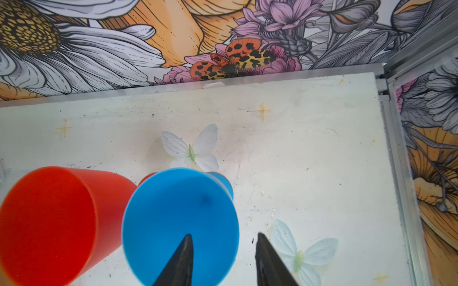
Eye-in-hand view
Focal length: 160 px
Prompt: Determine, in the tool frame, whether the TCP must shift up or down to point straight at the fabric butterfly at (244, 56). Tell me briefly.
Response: Move the gripper up.

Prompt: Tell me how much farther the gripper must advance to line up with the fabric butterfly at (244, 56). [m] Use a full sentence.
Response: Only counting the approach direction, the fabric butterfly at (244, 56) is forward of the fingertip plane by 0.236 m.

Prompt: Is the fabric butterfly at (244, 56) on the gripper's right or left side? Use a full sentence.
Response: To bring the tool in line with the fabric butterfly at (244, 56), nudge it right.

